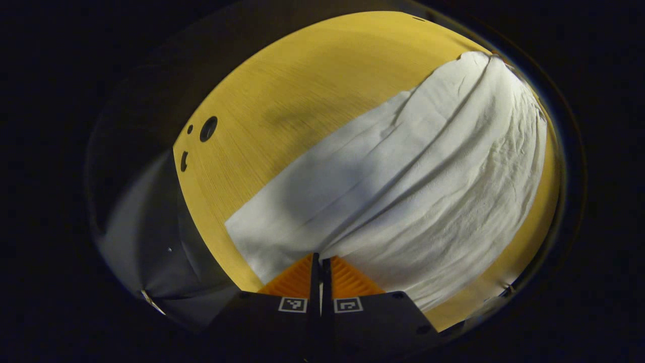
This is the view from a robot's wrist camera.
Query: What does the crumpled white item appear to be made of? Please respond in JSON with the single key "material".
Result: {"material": "fabric"}
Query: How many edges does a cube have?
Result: A cube has twelve edges.
Query: For the spot at [371, 251] and the spot at [225, 232], whose distance to the camera is larger?
Result: The spot at [225, 232].
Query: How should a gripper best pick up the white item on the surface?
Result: Pinch a raised fold gently.
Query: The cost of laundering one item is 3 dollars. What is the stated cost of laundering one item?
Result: The stated cost is 3 dollars.
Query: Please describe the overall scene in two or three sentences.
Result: A wide-angle view shows a piece of white fabric, partly bunched into folds, lying on a yellowish surface. Two orange gripper fingers on dark mounts bearing black-and-white square markers extend into view from the bottom. The edges of the image are dark, and the surroundings beyond the surface are dim.
Query: Which is the more faraway one, the spot at [307, 161] or the spot at [337, 237]?
Result: The spot at [307, 161].
